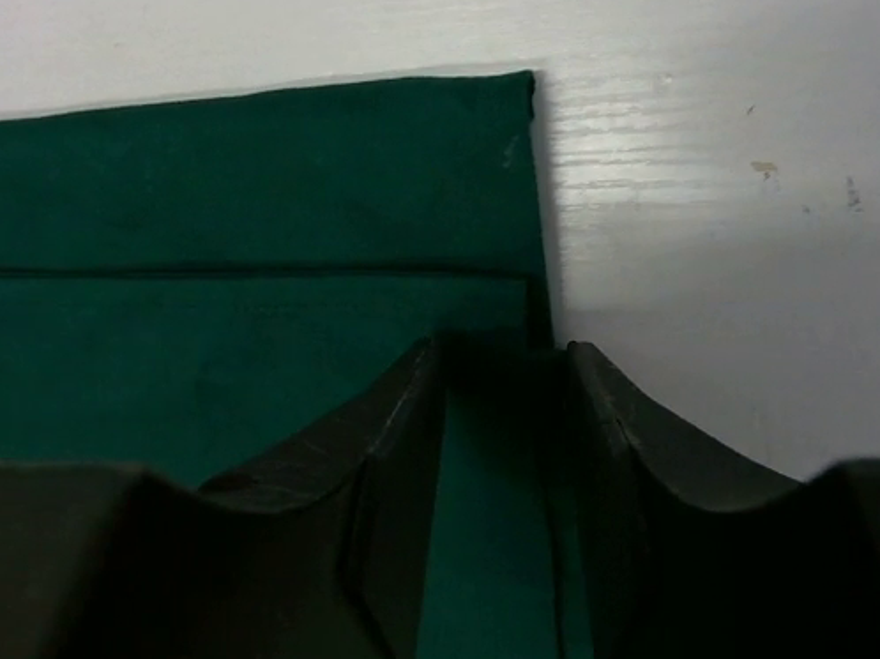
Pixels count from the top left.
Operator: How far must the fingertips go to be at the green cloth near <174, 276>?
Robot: About 0.08 metres straight-line.
